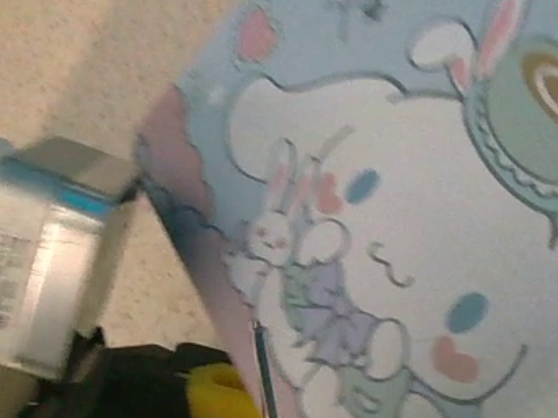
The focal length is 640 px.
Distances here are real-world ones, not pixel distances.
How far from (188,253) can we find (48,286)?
0.047 m

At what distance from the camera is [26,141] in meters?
0.405

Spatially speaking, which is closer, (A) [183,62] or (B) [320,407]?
(B) [320,407]

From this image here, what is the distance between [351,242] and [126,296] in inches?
7.49

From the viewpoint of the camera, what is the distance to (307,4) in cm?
16.1

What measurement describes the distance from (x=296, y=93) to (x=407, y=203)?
0.142 feet

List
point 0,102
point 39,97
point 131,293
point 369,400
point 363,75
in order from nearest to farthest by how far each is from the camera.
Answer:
1. point 369,400
2. point 363,75
3. point 131,293
4. point 39,97
5. point 0,102

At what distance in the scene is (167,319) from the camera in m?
0.275

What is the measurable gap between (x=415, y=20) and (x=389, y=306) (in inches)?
2.39

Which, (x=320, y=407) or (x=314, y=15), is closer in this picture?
(x=320, y=407)

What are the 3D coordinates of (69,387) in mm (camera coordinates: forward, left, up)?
(160, 54, -46)

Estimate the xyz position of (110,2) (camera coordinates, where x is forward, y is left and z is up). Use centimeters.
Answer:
(38.3, 9.8, 11.9)

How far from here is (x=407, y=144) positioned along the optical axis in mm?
130

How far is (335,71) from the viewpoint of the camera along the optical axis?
0.483 ft

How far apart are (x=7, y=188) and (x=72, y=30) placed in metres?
0.315

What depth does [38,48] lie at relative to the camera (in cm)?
43.1

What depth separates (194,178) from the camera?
0.169 metres

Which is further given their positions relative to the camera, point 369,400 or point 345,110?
point 345,110

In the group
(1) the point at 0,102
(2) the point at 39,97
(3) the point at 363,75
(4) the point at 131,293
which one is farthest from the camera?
(1) the point at 0,102

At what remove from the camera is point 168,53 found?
0.330 meters

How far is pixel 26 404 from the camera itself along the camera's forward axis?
0.506 feet

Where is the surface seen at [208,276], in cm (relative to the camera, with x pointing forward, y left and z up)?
(15.7, 1.7, -1.7)

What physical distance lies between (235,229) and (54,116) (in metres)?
0.273
